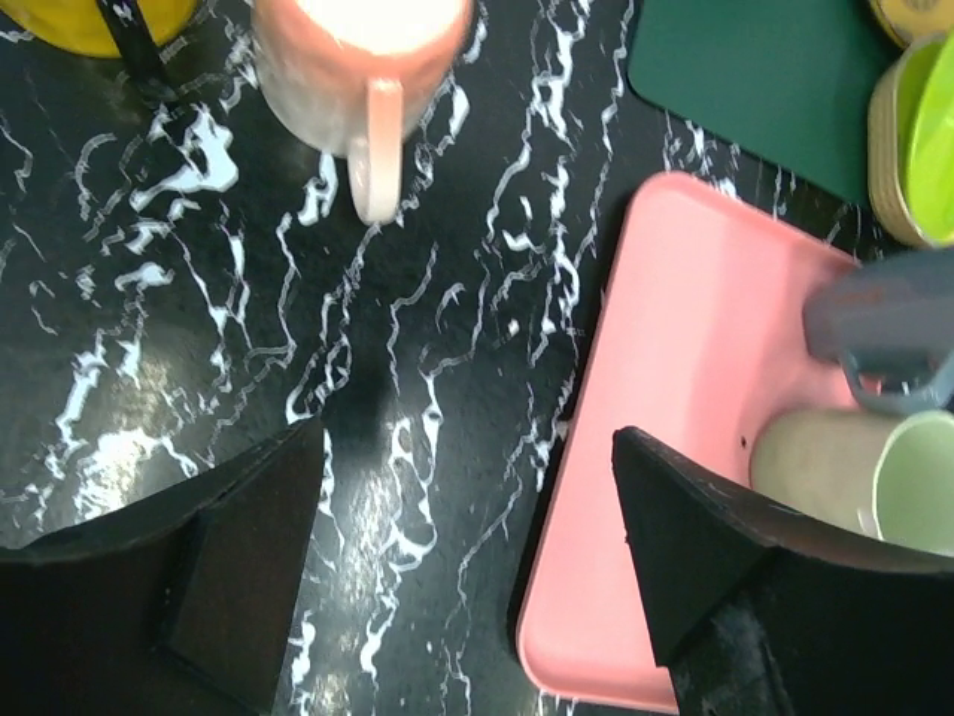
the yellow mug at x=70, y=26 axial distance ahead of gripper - 18.1 centimeters.
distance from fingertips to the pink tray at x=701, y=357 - 25.3 centimeters.
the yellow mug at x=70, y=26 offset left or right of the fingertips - 17.1 centimeters left.
